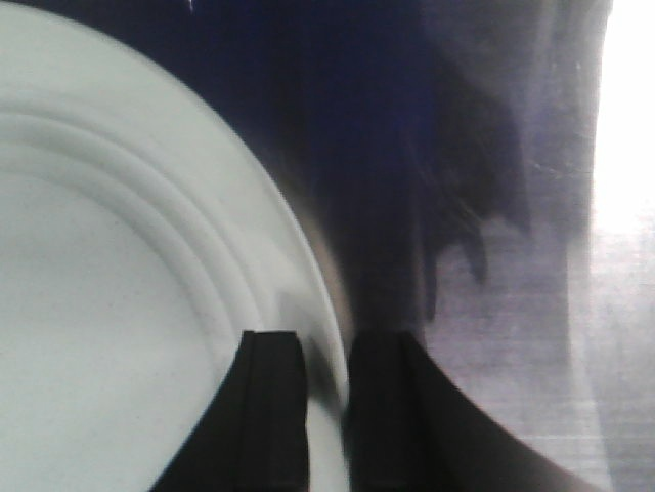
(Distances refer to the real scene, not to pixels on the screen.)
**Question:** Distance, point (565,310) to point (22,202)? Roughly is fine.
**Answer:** 0.16m

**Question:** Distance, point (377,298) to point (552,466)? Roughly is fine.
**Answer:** 0.08m

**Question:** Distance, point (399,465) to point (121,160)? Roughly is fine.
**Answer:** 0.10m

